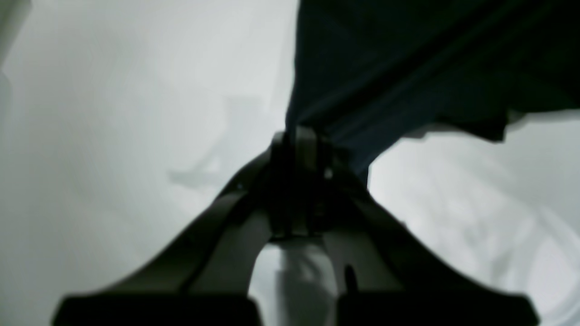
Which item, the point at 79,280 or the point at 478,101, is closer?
the point at 478,101

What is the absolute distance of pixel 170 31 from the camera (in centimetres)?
26.8

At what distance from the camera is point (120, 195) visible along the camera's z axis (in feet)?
0.927

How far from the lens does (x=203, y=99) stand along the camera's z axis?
0.264m

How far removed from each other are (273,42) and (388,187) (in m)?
0.185

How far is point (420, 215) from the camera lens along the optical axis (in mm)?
235

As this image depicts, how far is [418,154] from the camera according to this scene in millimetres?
231

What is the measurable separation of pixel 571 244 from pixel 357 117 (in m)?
0.227

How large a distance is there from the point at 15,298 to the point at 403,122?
1.682ft

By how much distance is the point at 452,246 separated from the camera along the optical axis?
0.758 ft

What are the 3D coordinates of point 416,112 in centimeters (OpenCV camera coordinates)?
(10.6, -4.6, 21.4)

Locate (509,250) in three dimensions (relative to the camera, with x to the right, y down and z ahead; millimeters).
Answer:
(198, 78, 224)

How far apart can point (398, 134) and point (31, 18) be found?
1.513ft

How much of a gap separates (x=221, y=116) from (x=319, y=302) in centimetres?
21.7

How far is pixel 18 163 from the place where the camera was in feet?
0.994

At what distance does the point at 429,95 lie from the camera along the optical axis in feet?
0.699

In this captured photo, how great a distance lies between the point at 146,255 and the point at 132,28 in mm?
258

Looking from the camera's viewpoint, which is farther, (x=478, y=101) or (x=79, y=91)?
(x=79, y=91)

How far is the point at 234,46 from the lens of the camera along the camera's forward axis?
0.846 feet

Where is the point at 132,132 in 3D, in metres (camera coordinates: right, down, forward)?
(-0.184, -0.038, 0.278)
